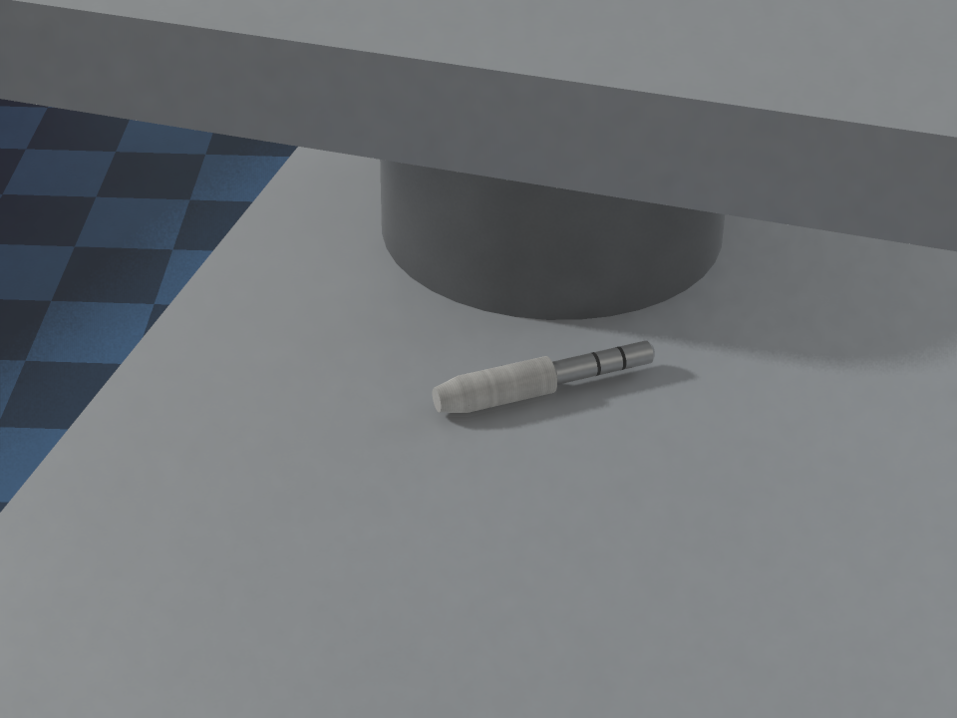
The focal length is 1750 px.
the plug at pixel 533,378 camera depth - 45.7 cm.
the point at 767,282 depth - 51.0 cm.
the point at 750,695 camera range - 37.6 cm.
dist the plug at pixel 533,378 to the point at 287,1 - 23.8 cm.
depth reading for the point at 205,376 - 46.9 cm.
